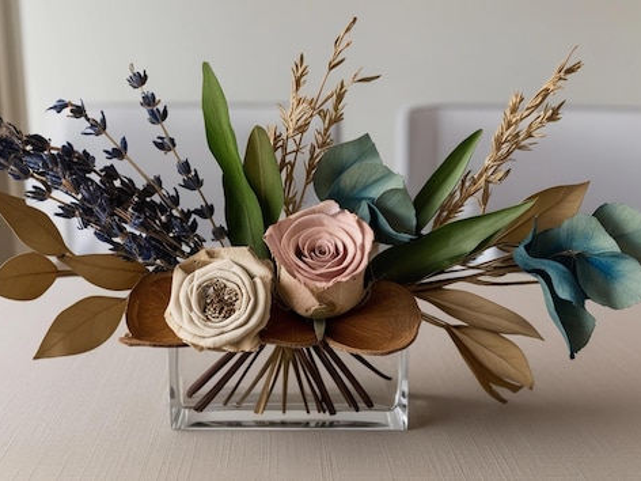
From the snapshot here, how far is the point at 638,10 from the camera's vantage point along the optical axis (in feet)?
7.61

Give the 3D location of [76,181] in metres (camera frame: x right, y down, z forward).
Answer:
(-0.17, -0.04, 0.58)

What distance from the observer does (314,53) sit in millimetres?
2313

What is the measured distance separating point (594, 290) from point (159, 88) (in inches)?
75.0

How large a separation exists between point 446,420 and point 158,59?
1815 mm

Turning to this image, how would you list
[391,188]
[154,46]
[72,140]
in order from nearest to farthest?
[391,188] < [72,140] < [154,46]

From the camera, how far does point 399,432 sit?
0.66m

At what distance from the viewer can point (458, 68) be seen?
2.34 metres

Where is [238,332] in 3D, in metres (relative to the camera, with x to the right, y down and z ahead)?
(-0.05, 0.06, 0.54)

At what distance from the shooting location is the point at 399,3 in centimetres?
229

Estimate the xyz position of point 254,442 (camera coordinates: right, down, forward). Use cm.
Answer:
(-5, 16, 64)

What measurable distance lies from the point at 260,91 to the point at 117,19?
0.43 meters

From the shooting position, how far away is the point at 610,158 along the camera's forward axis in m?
1.45

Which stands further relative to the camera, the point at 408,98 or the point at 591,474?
the point at 408,98

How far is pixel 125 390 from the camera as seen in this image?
2.40 ft

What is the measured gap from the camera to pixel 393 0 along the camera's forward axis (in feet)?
7.50

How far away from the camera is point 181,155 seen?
145 centimetres

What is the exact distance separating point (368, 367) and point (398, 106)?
5.80 ft

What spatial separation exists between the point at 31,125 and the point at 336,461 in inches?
81.8

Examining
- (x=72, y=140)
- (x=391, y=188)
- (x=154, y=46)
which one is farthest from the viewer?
(x=154, y=46)

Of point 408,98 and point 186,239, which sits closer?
point 186,239

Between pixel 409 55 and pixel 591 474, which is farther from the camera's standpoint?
pixel 409 55

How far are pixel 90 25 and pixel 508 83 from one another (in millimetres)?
1174
